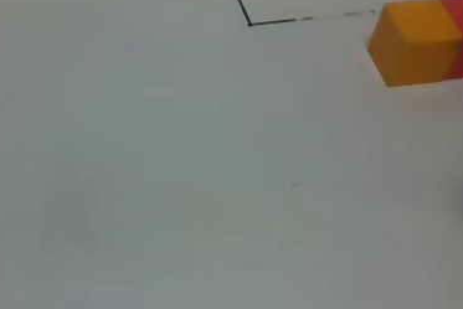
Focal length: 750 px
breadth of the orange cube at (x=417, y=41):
6.1 cm
